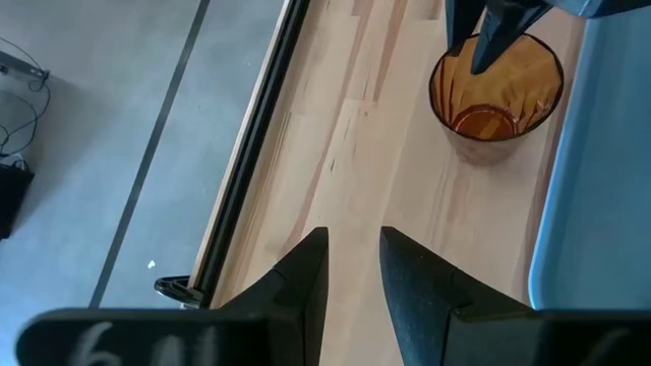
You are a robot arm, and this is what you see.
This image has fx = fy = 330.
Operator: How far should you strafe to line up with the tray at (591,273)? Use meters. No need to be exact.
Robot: Right by 0.22 m
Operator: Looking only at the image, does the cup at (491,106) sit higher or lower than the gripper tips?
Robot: Higher
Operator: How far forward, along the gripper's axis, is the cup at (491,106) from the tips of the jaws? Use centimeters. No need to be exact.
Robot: 23 cm
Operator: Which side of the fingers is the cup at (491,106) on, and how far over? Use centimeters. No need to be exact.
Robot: Right by 15 cm
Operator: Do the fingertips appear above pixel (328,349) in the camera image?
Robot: Yes
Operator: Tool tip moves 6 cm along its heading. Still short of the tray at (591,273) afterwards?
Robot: Yes
